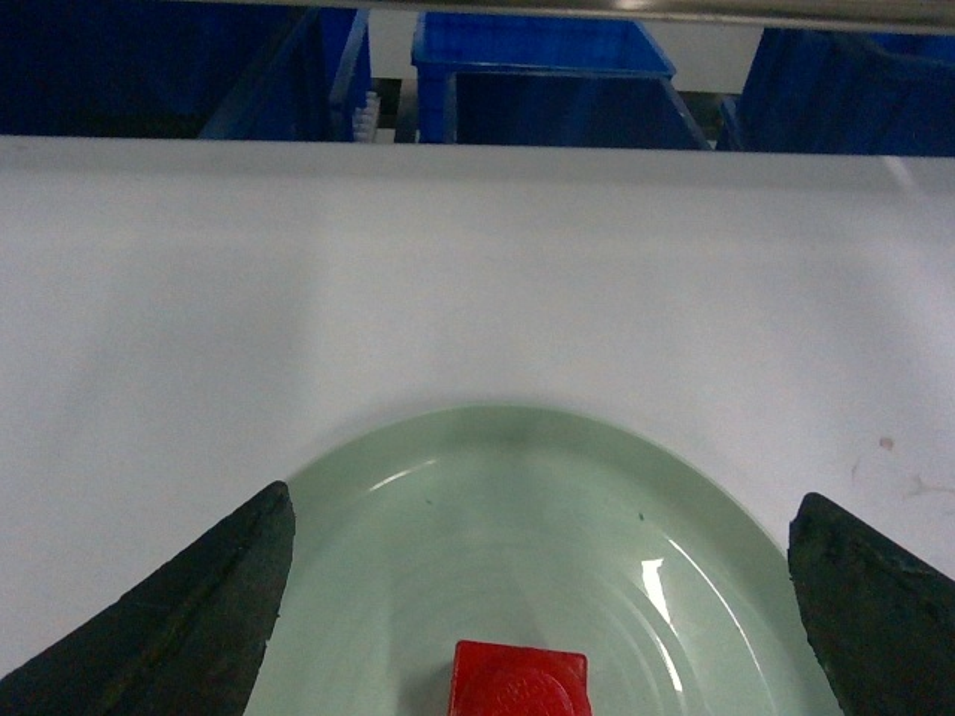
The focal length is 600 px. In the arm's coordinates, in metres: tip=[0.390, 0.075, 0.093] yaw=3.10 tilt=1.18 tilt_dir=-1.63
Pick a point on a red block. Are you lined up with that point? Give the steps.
Red block: pixel (518, 683)
Spot straight below the gripper: (510, 634)
Offset right in the image ~ -0.001 m
Offset up in the image ~ -0.021 m
Image right, in the arm's axes = (cos(yaw), sin(yaw)) = (cos(3.10), sin(3.10)) = (-0.999, 0.042)
Image up, in the arm's axes = (-sin(yaw), cos(yaw)) = (-0.042, -0.999)
Move = offset right * image right + offset up * image up = -0.001 * (-0.999, 0.042) + (-0.021) * (-0.042, -0.999) = (0.002, 0.021) m
Goal = tip + move = (0.390, 0.075) + (0.002, 0.021) = (0.392, 0.096) m
Length of the move = sqrt(0.002**2 + 0.021**2) = 0.021 m
Lined up (within 0.02 m)? 0.021 >= 0.02, so no
